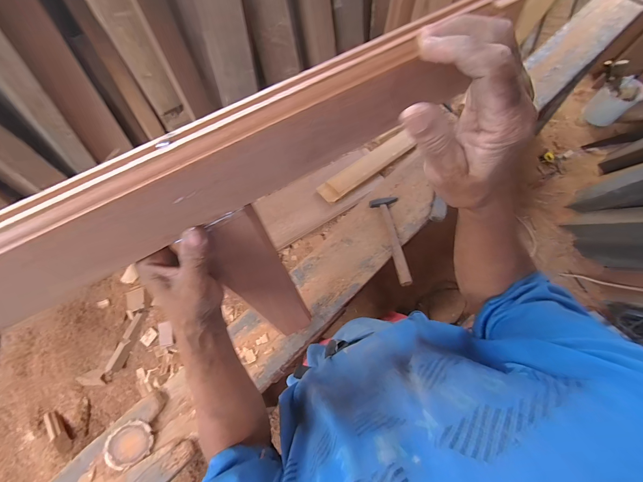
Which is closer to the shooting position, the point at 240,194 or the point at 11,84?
the point at 240,194

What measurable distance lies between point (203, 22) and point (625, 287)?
6.495ft

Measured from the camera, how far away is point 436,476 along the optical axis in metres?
0.209

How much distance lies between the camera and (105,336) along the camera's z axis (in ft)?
3.102

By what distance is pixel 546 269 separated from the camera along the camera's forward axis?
4.846ft

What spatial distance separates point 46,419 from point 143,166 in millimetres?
1257

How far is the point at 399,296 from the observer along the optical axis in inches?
57.15

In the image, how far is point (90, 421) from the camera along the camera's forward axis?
959mm

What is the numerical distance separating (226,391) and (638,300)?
1784mm

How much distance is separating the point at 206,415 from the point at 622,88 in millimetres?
2282

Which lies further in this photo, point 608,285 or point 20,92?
point 608,285

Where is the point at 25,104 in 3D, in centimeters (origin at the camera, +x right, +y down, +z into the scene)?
(-75.7, -34.9, 73.9)

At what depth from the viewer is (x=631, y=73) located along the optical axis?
4.647 feet

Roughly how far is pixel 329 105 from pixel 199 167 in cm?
11.4

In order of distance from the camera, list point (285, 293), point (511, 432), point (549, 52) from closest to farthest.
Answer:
point (511, 432)
point (285, 293)
point (549, 52)

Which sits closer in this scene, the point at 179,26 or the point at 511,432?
the point at 511,432

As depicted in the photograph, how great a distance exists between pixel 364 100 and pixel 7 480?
5.301ft

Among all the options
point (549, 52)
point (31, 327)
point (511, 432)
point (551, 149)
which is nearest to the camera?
point (511, 432)

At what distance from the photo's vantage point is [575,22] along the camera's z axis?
117.7cm

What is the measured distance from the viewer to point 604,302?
4.522 feet

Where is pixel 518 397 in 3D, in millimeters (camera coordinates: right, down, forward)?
(161, 128, 236)

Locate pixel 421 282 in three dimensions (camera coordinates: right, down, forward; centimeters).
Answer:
(48.2, 19.9, 139.2)

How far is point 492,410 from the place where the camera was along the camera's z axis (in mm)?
233
